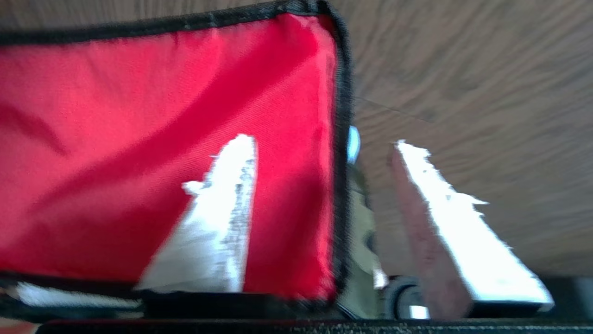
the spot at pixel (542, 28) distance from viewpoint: 19.9 cm
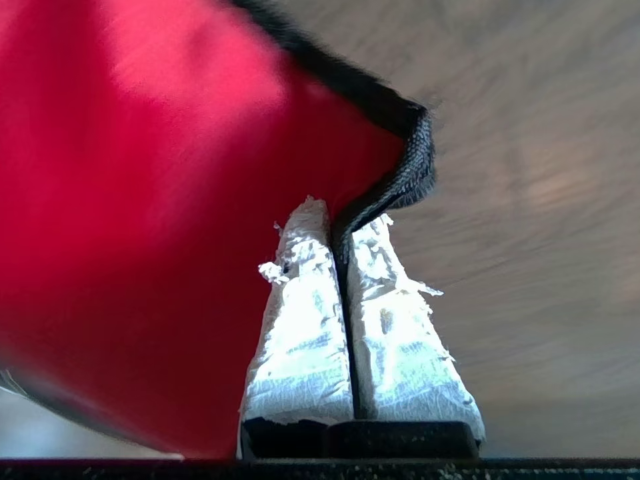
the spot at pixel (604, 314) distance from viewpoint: 40.2 cm
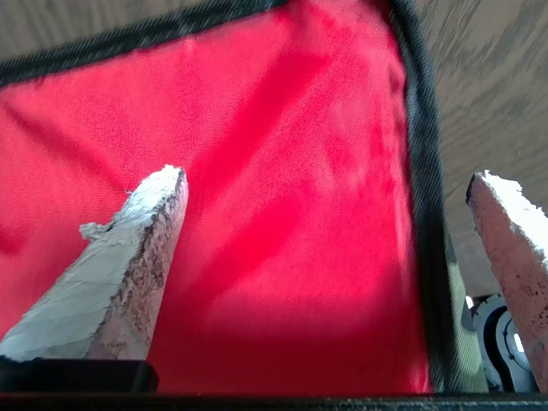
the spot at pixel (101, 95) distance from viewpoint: 19.2 cm
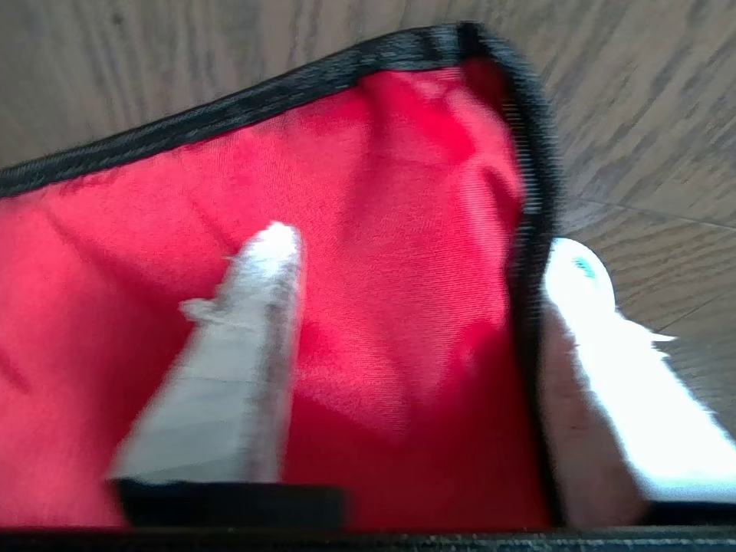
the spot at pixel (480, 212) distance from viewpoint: 13.3 cm
